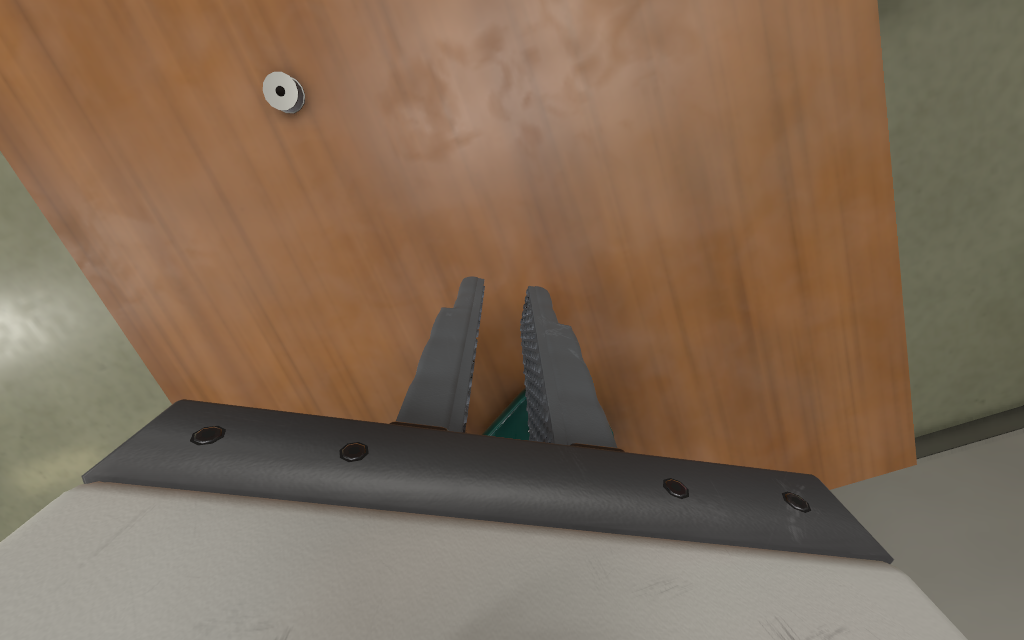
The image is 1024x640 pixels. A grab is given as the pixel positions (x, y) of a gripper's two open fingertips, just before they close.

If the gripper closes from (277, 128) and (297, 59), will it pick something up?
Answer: Yes

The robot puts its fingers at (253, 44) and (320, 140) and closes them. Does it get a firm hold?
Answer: Yes

